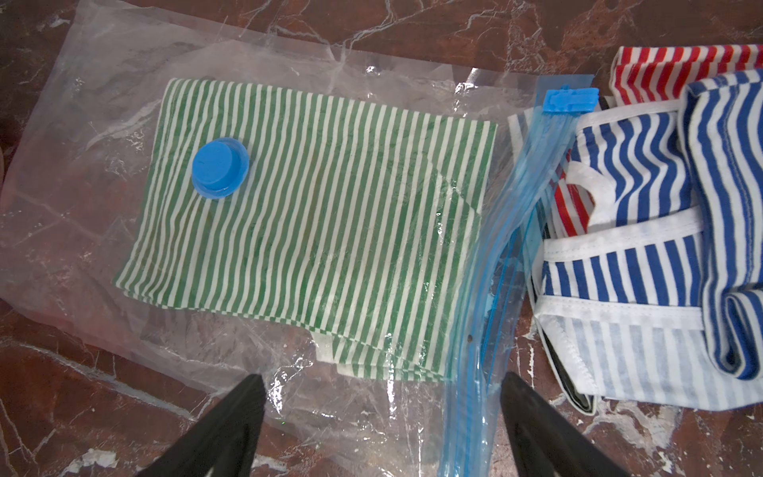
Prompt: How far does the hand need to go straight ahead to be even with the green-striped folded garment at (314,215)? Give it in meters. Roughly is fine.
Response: That'd be 0.15 m.

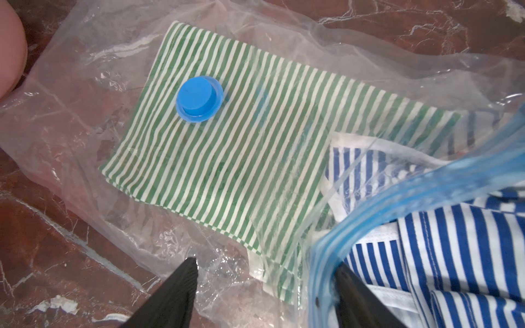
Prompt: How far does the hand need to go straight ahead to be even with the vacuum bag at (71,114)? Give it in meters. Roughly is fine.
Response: That'd be 0.16 m.

